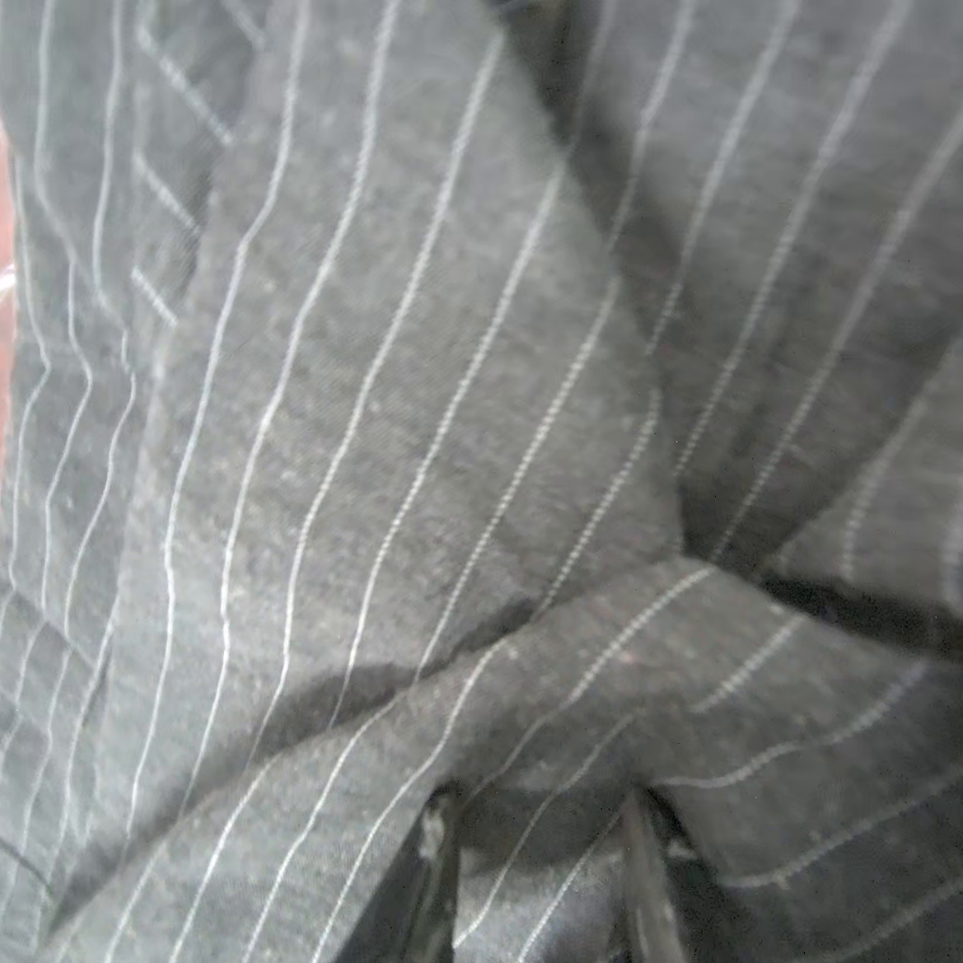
Question: from the fingertips, is the cloth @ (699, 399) under 10 centimetres away
Answer yes or no.
Answer: Yes

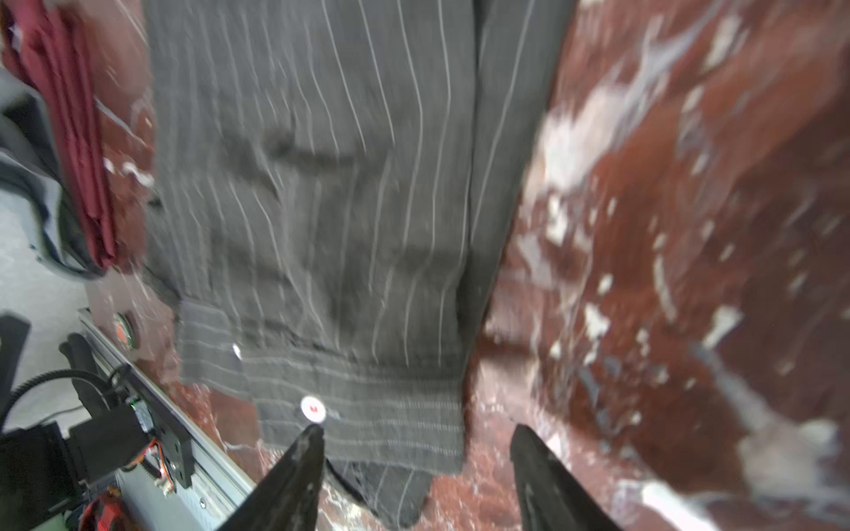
Question: from the fingertips, is the cloth @ (346, 120) under 20 centimetres away
Answer yes or no.
Answer: Yes

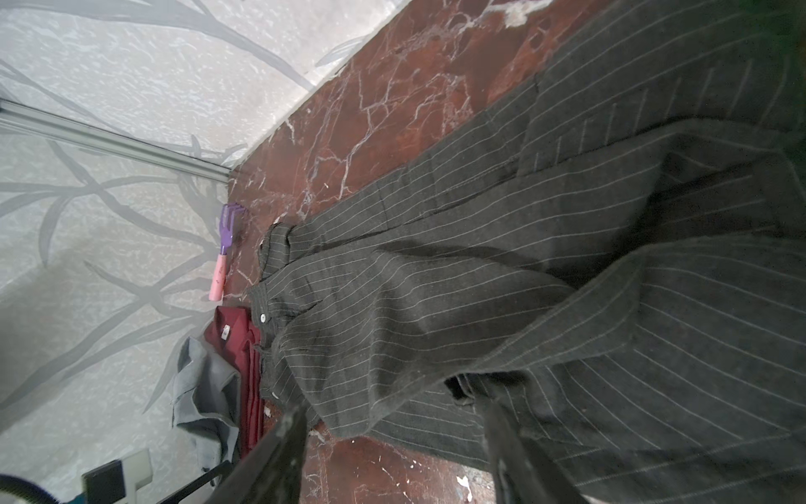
Question: from the fingertips, is the cloth @ (569, 270) under 7.5 centimetres away
Answer yes or no.
Answer: No

